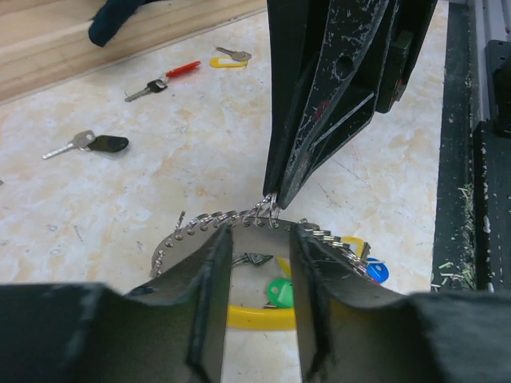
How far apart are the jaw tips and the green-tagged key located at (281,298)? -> 10.1cm.
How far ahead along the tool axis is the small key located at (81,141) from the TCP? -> 16.6cm.
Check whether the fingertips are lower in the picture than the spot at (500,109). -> Yes.
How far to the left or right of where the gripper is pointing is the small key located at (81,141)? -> Left by 18.9cm.
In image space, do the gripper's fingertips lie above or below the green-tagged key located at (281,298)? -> Above.
